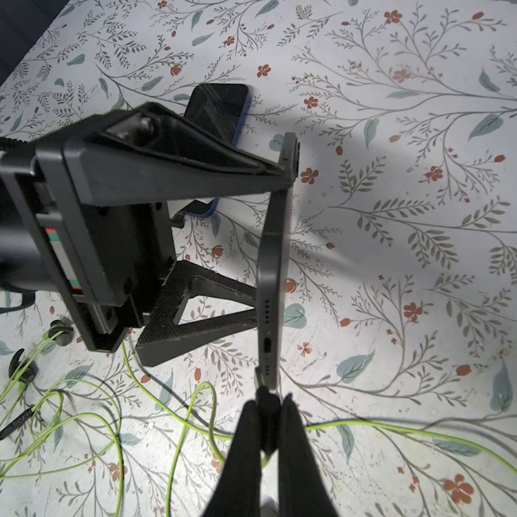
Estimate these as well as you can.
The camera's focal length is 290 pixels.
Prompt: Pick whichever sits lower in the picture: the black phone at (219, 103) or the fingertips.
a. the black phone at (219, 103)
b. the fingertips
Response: b.

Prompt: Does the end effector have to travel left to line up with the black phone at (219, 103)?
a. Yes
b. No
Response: a.

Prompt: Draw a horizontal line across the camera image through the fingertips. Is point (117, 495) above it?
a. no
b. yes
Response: a.

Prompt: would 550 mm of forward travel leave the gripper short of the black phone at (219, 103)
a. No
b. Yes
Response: a.

